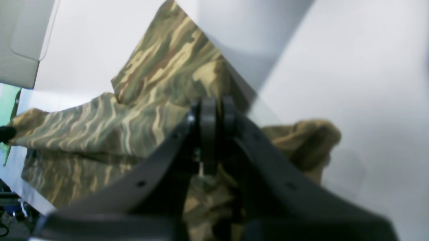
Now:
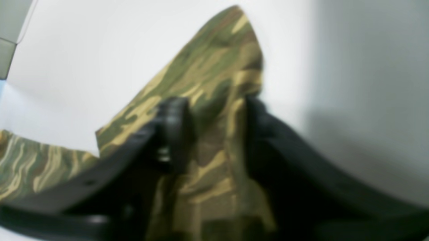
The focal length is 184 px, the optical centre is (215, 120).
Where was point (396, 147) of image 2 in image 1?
[223, 33]
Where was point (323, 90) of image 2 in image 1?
[203, 21]
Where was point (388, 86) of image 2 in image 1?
[220, 12]
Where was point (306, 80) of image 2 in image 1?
[197, 20]
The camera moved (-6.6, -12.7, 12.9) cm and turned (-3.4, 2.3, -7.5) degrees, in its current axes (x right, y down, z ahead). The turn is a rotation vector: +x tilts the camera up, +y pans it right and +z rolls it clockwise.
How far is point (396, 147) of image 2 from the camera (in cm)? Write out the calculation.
Match in image 1: (223, 33)
Lens distortion: small
With the camera's turn undone = (223, 33) rotated by (3.4, -2.3, 7.5) degrees = (228, 21)
Parallax in x = 228 - 396 = -168 px
Pixels from centre = 228 - 215 = 13 px
Depth = (focal length * move right - pixels from centre * move ahead) / parallax = (184 * (-6.6) - 13 * 12.9) / (-168) = (-1214.4 - 167.7) / (-168) = -1382.1 / (-168) = 8.2 cm
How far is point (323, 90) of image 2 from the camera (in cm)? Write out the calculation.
Match in image 1: (203, 21)
Lens distortion: small
With the camera's turn undone = (203, 21) rotated by (3.4, -2.3, 7.5) degrees = (209, 5)
Parallax in x = 209 - 323 = -114 px
Pixels from centre = 209 - 215 = -6 px
Depth = (focal length * move right - pixels from centre * move ahead) / parallax = (184 * (-6.6) - (-6) * 12.9) / (-114) = (-1214.4 - (-77.4)) / (-114) = -1137 / (-114) = 10.0 cm
